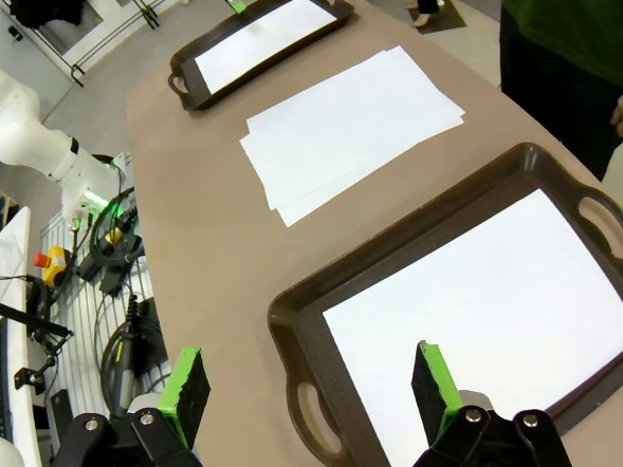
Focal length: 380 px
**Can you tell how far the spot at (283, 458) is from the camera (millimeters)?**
369 mm

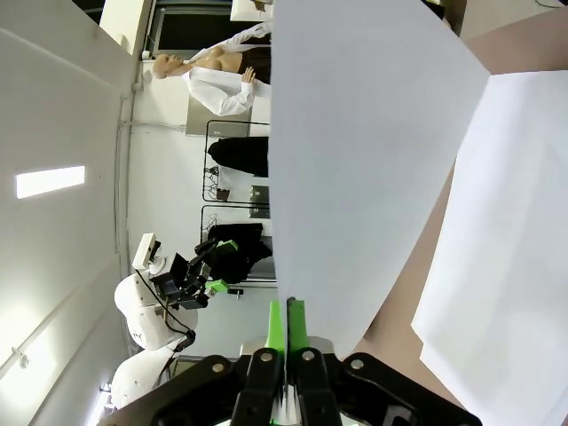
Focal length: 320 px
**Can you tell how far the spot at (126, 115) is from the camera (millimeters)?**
3696 mm

